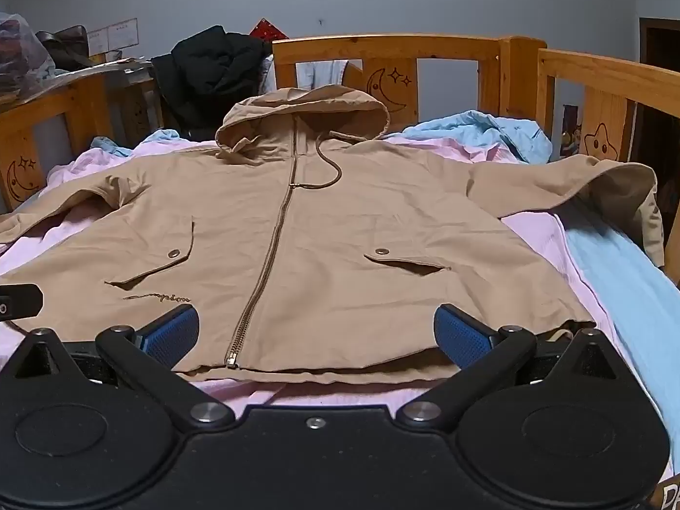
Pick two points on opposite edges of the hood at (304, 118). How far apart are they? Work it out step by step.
Physical size ≈ 30.3 cm
Edges: (215, 138), (380, 102)
Size in pixels = √((380 − 215)² + (138 − 102)²) = 169 px
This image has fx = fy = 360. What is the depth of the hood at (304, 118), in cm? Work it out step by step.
Depth = focal length × physical size / size in pixels = 360 × 30.3 / 169 = 64.5 cm
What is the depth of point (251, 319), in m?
0.290
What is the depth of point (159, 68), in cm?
103.5
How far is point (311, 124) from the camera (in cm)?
65.0
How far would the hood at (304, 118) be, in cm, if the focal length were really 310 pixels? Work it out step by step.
Depth = focal length × physical size / size in pixels = 310 × 30.3 / 169 = 55.6 cm
